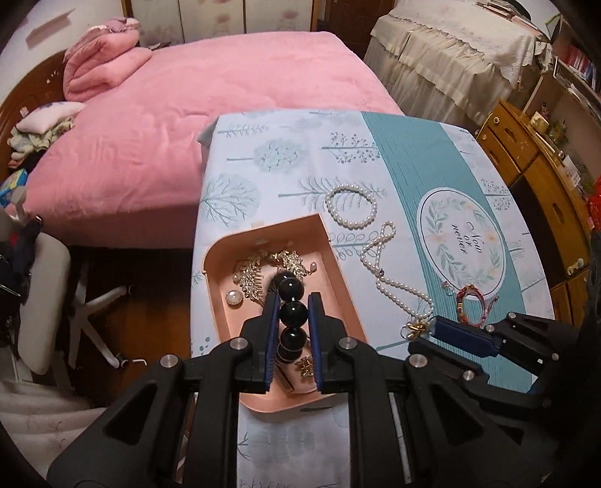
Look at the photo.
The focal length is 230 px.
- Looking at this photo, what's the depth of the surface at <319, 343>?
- About 0.080 metres
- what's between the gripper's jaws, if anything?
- a string of big black beads
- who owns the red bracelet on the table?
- can't tell from the photo
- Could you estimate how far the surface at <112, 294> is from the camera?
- About 0.764 metres
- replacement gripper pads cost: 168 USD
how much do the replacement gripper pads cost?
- They cost 168 USD.
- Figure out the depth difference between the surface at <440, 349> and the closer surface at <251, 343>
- About 0.027 metres
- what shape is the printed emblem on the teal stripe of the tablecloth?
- It's an oval.
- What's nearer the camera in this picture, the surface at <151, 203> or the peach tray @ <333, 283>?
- The peach tray @ <333, 283>
